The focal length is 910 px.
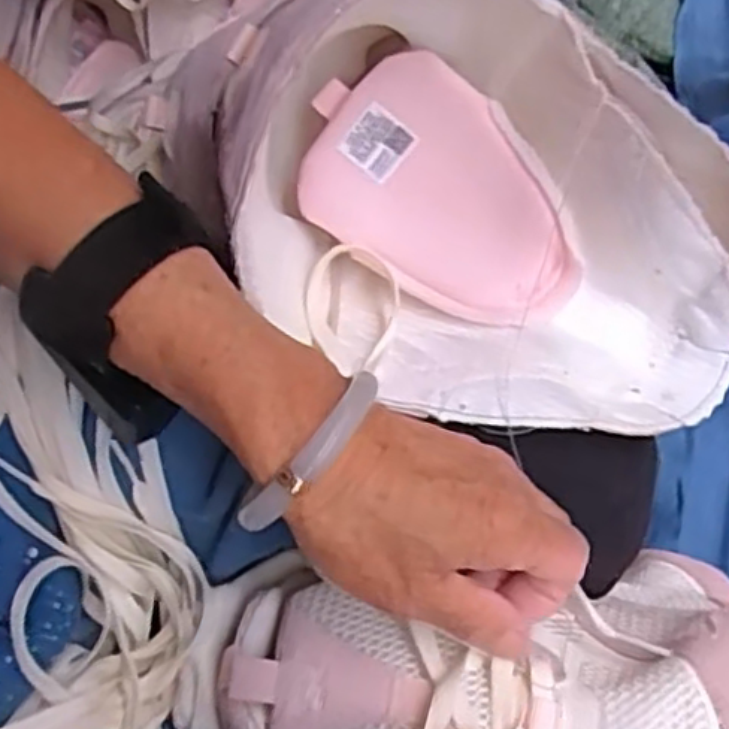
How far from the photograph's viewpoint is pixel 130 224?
298 mm

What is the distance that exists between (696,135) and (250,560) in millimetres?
248

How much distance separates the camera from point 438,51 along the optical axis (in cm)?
37.5

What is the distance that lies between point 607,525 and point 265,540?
5.61 inches

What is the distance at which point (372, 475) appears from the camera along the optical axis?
0.294 m

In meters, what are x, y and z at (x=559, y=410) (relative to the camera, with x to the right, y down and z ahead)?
(0.076, 0.018, 0.355)

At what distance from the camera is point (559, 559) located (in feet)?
1.050

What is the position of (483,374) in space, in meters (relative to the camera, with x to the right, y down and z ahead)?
(0.048, 0.004, 0.370)

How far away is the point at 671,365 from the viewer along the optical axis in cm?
38.8

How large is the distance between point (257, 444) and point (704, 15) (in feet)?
2.266

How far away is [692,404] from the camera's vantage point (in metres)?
0.371

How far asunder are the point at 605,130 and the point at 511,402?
0.110 meters

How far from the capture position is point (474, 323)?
0.388 m

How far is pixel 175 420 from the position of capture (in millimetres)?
367

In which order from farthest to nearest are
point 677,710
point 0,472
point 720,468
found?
point 720,468
point 0,472
point 677,710

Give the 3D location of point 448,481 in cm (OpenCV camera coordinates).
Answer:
(2.8, 3.9, 30.1)

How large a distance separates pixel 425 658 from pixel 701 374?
0.540 ft

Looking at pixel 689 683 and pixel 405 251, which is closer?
pixel 689 683

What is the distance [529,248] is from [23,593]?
0.247 metres

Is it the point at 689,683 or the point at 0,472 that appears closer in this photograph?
the point at 689,683

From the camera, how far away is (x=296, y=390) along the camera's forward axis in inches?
11.70

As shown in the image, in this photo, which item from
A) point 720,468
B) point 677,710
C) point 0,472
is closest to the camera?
point 677,710
